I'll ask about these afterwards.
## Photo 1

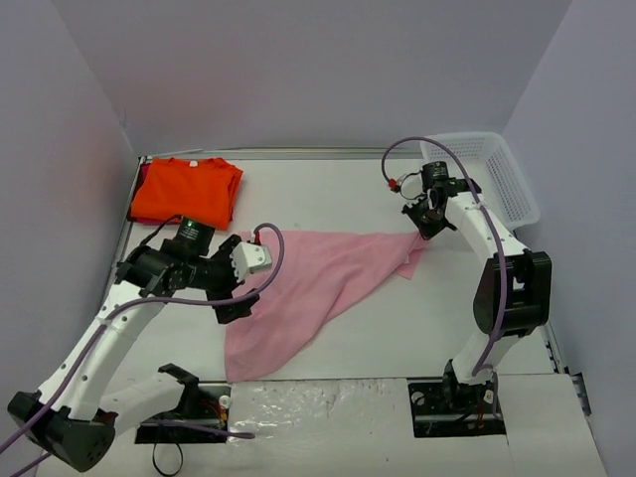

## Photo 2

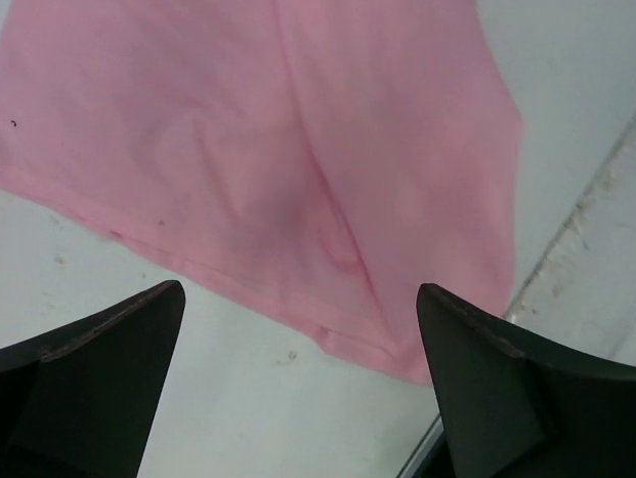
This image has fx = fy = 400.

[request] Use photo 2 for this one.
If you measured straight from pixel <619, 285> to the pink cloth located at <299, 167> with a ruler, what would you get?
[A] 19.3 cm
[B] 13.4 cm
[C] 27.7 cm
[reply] C
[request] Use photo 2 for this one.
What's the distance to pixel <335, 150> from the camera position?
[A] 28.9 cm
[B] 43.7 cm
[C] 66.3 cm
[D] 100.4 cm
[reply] A
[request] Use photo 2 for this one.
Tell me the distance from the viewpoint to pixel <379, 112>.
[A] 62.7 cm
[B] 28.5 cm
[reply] B
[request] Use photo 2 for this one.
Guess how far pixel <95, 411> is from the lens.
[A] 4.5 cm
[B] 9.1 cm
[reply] B
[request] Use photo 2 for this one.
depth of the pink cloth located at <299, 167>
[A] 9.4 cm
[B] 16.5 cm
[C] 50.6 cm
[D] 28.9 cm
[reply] D
